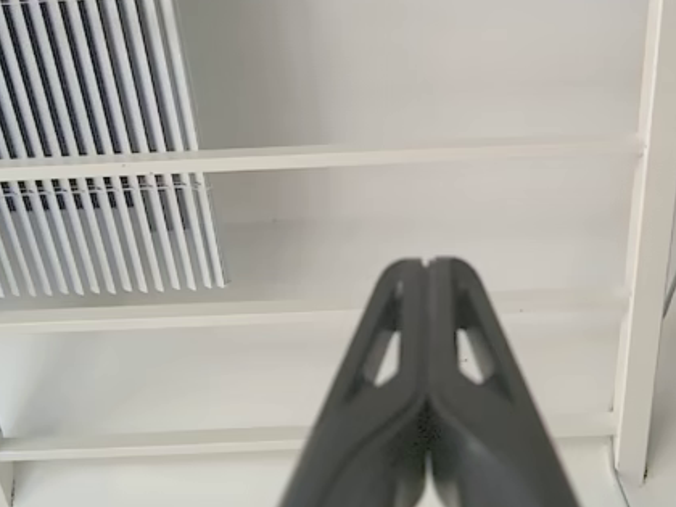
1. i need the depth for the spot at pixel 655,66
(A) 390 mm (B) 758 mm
B
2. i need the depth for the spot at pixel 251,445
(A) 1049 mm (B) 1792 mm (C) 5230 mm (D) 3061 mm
A
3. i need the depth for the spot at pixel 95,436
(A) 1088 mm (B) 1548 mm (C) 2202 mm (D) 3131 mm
A
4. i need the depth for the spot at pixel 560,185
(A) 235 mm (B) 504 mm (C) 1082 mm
C
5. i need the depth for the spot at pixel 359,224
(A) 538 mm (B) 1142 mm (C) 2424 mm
B
